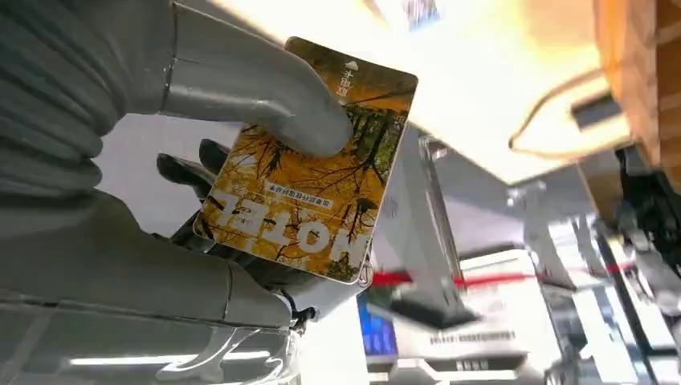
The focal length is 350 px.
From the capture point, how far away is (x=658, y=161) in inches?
9.07

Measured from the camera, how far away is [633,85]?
0.220 meters

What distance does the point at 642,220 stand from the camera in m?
1.523

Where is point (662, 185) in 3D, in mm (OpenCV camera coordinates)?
(1380, -40, 1479)

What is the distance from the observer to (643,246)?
1.498 meters

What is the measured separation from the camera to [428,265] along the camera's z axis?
1.382m

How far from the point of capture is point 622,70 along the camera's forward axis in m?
0.231

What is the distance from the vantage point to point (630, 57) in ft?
0.684

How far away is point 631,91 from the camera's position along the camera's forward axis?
0.226 meters

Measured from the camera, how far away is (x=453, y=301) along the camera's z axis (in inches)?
53.87
